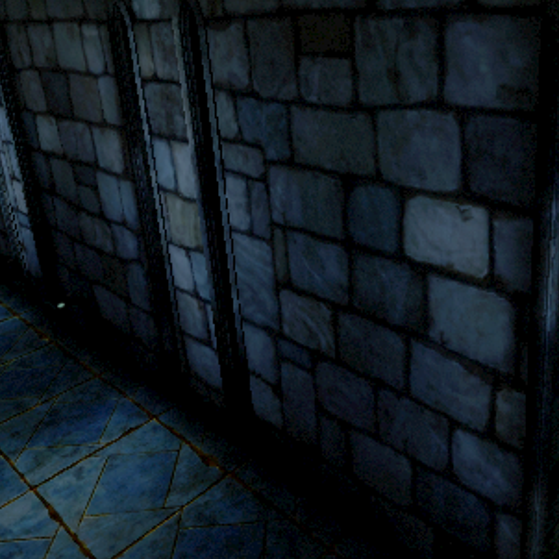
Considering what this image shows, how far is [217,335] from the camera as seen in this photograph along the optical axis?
208 inches

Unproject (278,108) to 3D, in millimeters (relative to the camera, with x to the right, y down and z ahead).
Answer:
(0, -1097, 3710)

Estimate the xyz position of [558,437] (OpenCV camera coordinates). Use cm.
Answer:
(150, 84, 313)

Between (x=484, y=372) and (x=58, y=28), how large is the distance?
16.0ft

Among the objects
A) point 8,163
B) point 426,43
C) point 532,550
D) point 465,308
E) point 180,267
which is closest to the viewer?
point 426,43

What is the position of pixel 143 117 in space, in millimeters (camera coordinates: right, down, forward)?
(-1086, -1349, 4967)

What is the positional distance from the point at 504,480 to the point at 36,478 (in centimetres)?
387

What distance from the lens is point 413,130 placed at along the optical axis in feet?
9.71

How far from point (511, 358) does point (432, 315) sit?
0.51m

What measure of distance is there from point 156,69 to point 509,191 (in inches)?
121

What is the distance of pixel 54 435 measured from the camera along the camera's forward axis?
19.7ft

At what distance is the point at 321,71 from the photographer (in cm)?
331

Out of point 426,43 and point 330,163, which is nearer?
point 426,43

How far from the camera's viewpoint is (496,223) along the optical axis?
277 centimetres

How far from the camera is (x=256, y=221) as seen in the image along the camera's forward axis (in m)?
4.32

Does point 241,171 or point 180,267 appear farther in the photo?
point 180,267

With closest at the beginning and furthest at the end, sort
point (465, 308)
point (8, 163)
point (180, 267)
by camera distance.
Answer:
point (465, 308) < point (180, 267) < point (8, 163)

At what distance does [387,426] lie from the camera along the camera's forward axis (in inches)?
158

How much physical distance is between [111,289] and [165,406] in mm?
1392

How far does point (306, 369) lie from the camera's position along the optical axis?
4.49 metres

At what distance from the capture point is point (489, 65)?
97.8 inches

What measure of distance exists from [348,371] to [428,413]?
66 centimetres

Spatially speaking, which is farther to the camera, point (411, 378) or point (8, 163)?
point (8, 163)
